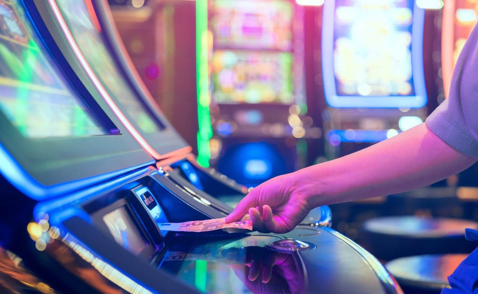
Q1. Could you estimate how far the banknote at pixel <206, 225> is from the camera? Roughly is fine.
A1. 1.06 m

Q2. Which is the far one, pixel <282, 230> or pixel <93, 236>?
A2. pixel <282, 230>

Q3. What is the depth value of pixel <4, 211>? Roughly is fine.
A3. 0.75 m

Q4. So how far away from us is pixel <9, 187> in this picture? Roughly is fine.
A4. 0.74 m

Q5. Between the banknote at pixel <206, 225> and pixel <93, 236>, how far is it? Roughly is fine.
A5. 0.32 m

